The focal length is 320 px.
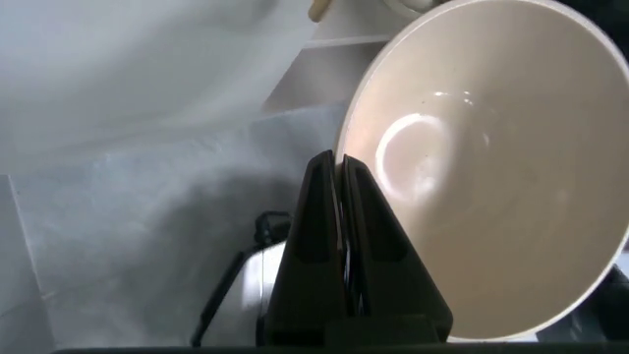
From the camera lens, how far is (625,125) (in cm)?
13.6

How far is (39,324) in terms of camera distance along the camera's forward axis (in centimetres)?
56.4

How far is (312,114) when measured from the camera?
828 mm

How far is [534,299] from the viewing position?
15.0cm

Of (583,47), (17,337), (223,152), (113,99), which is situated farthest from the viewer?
(223,152)

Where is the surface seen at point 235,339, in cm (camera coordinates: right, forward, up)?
(-12.5, 49.4, -24.6)

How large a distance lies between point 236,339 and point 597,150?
504 mm

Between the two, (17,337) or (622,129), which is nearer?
(622,129)

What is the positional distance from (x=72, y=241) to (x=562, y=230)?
75.5 centimetres

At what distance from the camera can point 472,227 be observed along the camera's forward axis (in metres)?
0.180

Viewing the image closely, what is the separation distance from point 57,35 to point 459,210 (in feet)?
0.876

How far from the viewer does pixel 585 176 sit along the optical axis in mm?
153

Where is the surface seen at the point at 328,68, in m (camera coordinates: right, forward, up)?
(0.030, 0.701, 0.251)

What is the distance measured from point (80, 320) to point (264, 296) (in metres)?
0.409

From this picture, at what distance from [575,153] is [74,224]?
759 mm

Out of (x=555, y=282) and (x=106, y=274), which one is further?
(x=106, y=274)

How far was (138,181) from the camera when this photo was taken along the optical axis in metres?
0.657

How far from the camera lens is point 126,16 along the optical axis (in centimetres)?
19.7

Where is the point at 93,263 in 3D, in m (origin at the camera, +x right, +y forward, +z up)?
(-0.442, 0.627, -0.161)

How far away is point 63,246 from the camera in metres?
0.605

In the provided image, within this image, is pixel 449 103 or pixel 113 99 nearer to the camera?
pixel 449 103

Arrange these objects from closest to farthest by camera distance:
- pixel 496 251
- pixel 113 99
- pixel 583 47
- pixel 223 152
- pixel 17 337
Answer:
pixel 583 47 < pixel 496 251 < pixel 113 99 < pixel 17 337 < pixel 223 152

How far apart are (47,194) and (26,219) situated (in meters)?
0.057
